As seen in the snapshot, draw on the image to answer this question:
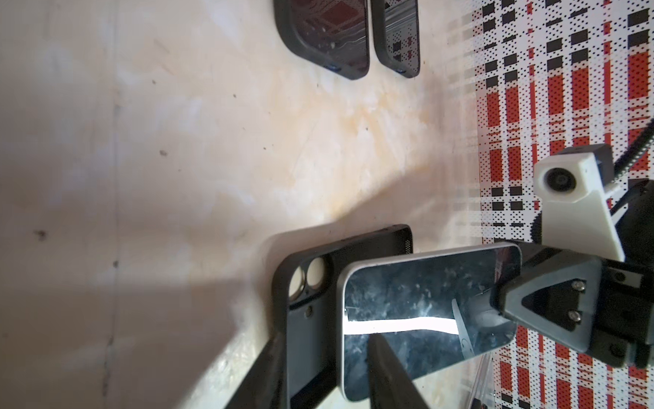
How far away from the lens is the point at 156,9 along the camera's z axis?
8.2 centimetres

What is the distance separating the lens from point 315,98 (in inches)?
5.51

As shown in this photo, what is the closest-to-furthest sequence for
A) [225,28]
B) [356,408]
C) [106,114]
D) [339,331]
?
1. [106,114]
2. [225,28]
3. [339,331]
4. [356,408]

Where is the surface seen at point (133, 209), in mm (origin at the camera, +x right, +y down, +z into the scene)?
(-59, 2, 76)

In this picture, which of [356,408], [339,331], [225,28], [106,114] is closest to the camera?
[106,114]

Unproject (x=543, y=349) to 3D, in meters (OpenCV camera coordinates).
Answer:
(0.494, 0.310, 0.566)

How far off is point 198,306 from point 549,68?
69.3 cm

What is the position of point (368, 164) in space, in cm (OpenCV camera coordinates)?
(3.0, -2.7, 18.1)

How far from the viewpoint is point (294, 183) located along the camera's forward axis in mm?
126

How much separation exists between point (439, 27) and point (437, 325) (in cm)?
34.3

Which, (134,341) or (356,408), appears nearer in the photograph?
(134,341)

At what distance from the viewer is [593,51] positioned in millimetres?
456

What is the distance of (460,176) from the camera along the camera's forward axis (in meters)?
0.405

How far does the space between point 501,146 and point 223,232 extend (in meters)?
0.641

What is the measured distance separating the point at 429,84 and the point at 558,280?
218 millimetres

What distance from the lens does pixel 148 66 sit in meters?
0.080

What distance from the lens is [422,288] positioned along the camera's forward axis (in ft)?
0.468

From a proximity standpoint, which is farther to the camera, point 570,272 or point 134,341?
point 570,272

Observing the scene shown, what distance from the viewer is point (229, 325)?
0.324 feet

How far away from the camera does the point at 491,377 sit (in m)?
0.593

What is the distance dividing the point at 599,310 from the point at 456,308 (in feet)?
0.393

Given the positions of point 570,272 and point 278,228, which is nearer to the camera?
point 278,228

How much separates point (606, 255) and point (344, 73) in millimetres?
234
